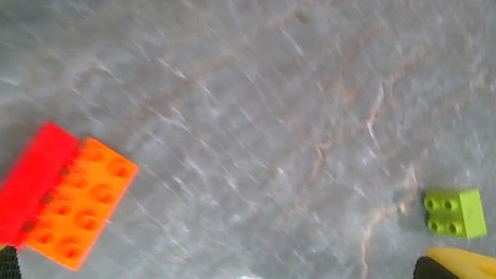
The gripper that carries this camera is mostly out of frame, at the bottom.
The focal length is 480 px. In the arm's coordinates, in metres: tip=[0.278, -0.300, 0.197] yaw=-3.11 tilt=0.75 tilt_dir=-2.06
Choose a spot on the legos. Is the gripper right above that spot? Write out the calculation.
Legos: pixel (81, 204)
Going straight down, the gripper lands at: (79, 215)
Error right in the image: about 0.001 m
Error up in the image: about 0.005 m
Image right, in the arm's axes = (cos(yaw), sin(yaw)) = (cos(-3.11), sin(-3.11)) = (-1.000, -0.032)
Image up, in the arm's axes = (-sin(yaw), cos(yaw)) = (0.032, -1.000)
Move = error right * image right + error up * image up = 0.001 * (-1.000, -0.032) + 0.005 * (0.032, -1.000) = (-0.001, -0.005) m
Goal = tip + move = (0.278, -0.300) + (-0.001, -0.005) = (0.277, -0.305) m
Length of the move = sqrt((-0.001)^2 + (-0.005)^2) = 0.005 m
Lined up (within 0.02 m)? 0.005 < 0.02, so yes
